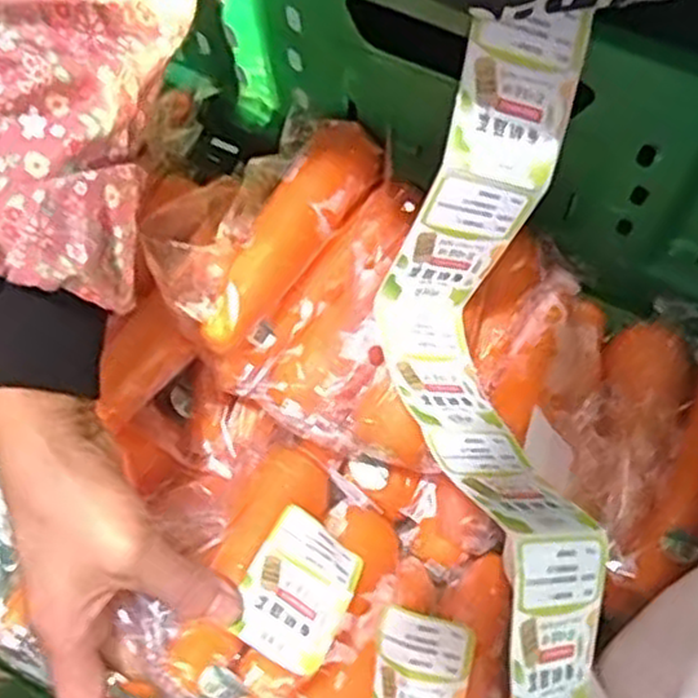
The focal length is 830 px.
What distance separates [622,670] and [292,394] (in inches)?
8.64

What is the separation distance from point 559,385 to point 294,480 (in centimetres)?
15.6

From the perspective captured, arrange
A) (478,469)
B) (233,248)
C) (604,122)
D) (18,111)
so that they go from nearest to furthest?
(18,111) < (478,469) < (604,122) < (233,248)

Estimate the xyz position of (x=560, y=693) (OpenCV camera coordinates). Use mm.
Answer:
(89, 144, 328)

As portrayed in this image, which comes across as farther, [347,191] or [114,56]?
[347,191]

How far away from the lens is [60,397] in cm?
34.6

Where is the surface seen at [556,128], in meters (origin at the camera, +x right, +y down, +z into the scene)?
(0.094, -0.098, 0.386)

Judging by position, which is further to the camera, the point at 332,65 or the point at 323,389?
the point at 332,65

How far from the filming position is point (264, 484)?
1.382 feet

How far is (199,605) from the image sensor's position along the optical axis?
352 millimetres

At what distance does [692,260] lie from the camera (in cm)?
49.6

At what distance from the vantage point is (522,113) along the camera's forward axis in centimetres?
38.2

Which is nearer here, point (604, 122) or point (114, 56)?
point (114, 56)

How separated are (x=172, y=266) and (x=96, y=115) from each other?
0.348 feet

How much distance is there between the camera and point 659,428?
46.9 centimetres

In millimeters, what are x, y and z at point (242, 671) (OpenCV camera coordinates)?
(-48, 145, 360)

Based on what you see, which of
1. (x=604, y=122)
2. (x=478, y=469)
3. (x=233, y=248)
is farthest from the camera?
(x=233, y=248)

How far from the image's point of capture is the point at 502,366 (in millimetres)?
483

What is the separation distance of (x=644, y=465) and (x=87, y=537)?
0.30m

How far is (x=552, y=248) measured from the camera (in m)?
0.52

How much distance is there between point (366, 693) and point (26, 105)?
0.28m

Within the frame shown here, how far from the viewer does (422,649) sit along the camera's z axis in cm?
39.3

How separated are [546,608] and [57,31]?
0.29 meters
